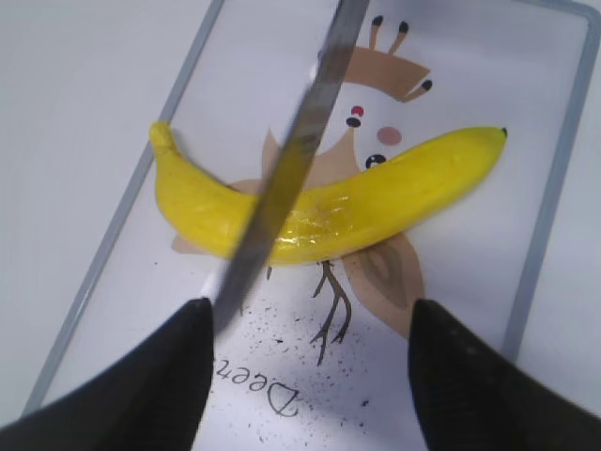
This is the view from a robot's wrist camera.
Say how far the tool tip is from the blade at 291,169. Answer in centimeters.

14.1 cm

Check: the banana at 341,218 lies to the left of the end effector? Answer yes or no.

no

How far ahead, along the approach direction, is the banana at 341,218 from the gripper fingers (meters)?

0.098 m

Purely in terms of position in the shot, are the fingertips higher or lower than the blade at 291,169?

lower

